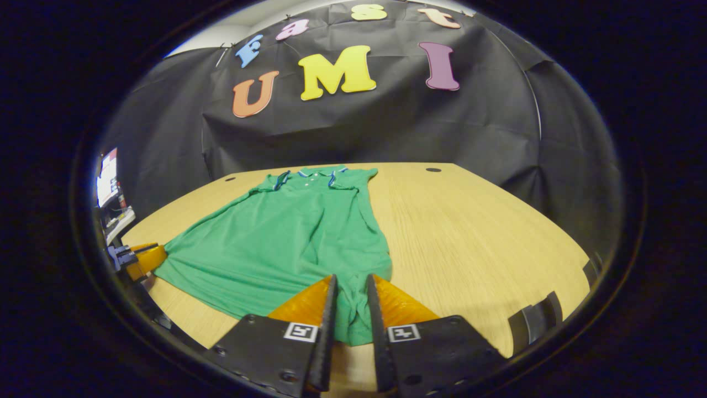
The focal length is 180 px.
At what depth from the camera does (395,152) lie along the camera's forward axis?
0.719 meters

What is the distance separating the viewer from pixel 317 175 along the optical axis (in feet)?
1.812

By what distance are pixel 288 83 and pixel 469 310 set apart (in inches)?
40.79

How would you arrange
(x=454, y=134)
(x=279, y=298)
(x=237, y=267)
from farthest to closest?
(x=454, y=134) > (x=237, y=267) > (x=279, y=298)

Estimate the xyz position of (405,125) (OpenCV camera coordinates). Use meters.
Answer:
(0.209, -0.371, 0.646)

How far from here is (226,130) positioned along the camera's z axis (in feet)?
2.417

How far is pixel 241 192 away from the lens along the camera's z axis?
0.477 m

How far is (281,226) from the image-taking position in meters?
0.274

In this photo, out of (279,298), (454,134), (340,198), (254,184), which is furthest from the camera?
(454,134)

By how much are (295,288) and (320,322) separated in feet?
0.300

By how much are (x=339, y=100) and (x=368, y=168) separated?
1.230ft

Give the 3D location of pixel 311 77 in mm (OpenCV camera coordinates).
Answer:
(-202, -665, 594)

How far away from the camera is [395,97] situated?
58.6 cm

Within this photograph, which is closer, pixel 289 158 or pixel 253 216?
pixel 253 216

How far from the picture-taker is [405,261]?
0.641ft

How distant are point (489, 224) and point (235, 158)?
1161 millimetres

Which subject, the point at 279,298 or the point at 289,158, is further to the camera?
the point at 289,158

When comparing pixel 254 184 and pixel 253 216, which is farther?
pixel 254 184

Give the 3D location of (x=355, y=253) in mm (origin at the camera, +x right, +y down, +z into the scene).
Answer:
(0, 69, 210)

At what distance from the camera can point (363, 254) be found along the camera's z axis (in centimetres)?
20.7

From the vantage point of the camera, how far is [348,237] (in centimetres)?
24.7

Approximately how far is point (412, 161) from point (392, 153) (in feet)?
0.325

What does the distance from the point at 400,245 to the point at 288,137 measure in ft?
2.552
